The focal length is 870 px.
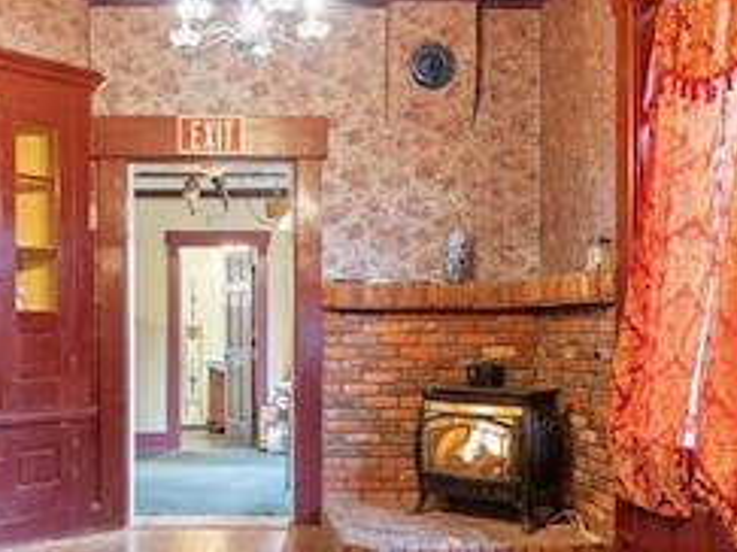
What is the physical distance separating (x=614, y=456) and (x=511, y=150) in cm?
202

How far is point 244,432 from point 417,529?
5065mm

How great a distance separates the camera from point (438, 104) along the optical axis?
203 inches

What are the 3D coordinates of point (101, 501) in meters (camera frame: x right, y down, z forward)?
(-1.50, 1.26, 4.66)

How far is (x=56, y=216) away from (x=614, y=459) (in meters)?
3.04

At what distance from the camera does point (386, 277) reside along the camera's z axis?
5.07 metres

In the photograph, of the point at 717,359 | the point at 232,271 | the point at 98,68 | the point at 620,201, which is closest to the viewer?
the point at 717,359

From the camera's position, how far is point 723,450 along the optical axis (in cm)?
311

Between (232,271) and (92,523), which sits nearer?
(92,523)

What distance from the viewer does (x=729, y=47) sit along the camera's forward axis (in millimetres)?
3373

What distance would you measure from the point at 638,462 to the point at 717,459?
1.82 feet

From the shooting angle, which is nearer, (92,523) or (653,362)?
(653,362)

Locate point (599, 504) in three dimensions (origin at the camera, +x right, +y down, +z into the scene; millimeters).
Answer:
(1049, 1080, 4203)

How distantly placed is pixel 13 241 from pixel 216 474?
3.18m

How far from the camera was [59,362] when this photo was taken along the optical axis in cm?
454

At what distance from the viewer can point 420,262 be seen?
511 cm

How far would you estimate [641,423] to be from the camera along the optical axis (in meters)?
3.66

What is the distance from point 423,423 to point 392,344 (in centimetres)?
59

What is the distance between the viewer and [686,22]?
12.1ft

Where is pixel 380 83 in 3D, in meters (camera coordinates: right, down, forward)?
(0.04, -1.09, 5.13)

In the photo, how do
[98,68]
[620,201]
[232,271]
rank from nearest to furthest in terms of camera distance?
[620,201] < [98,68] < [232,271]

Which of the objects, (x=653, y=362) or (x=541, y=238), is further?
(x=541, y=238)

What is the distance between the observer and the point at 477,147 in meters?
5.19
